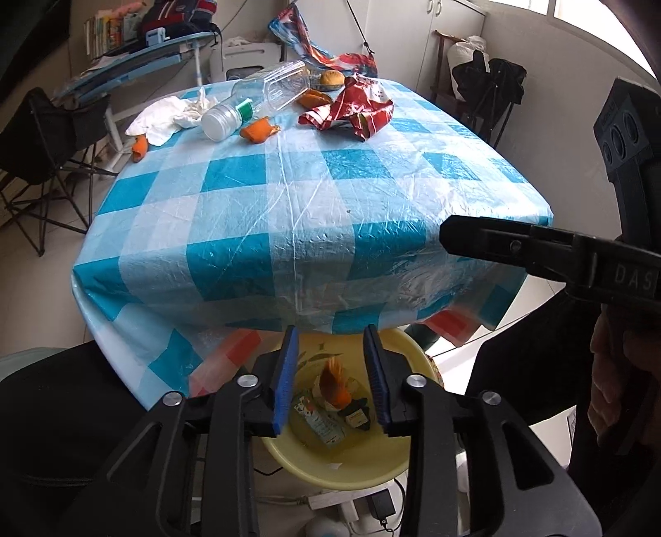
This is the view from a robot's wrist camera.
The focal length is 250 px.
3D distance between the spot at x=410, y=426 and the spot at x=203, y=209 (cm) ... 17.6
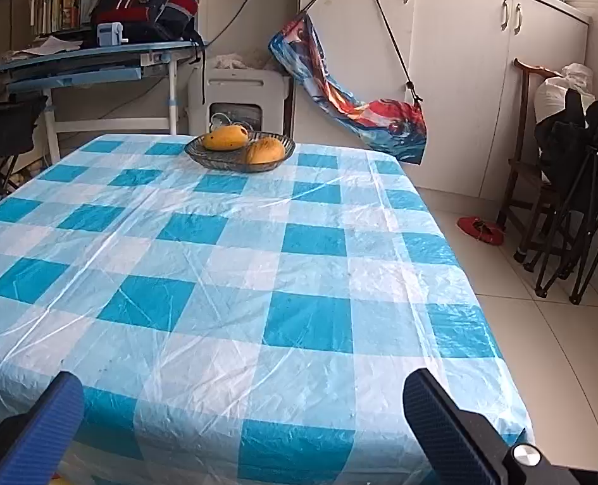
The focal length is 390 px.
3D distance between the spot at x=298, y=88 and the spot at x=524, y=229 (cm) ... 96.5
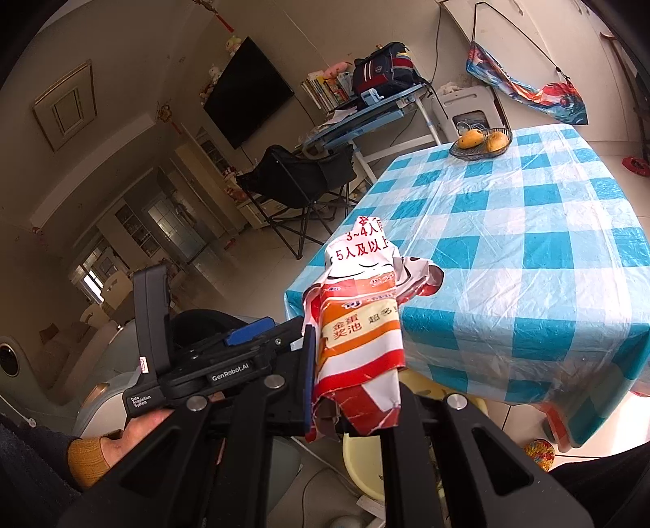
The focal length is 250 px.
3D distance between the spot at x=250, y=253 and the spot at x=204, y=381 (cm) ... 243.7
